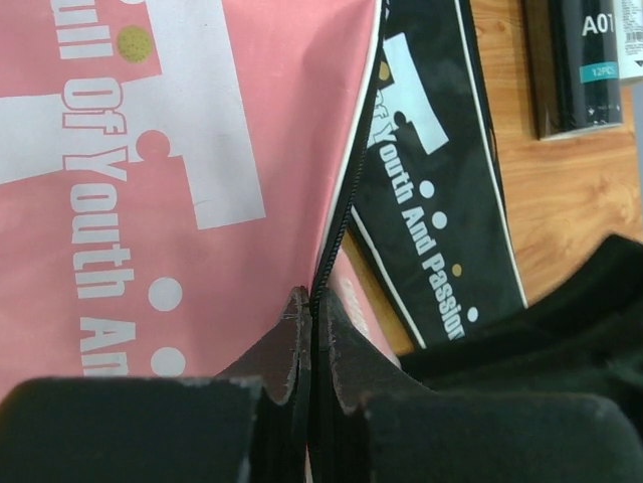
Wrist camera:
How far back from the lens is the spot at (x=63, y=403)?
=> ~3.2 centimeters
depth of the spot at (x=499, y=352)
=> ~16.8 centimeters
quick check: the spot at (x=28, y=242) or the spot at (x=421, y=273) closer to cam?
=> the spot at (x=28, y=242)
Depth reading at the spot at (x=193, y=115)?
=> ~17.7 centimeters
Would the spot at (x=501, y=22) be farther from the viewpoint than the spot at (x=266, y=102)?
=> yes
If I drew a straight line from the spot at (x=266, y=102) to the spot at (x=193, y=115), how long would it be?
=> ~3.1 centimeters
